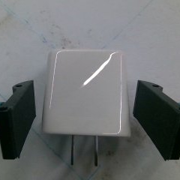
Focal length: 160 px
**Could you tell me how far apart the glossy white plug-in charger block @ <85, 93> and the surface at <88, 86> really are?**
It's about 0.004 meters.

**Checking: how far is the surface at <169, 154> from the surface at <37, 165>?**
Best guess: 0.074 meters.

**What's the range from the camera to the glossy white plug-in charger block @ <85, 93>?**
Somewhere near 0.087 meters.

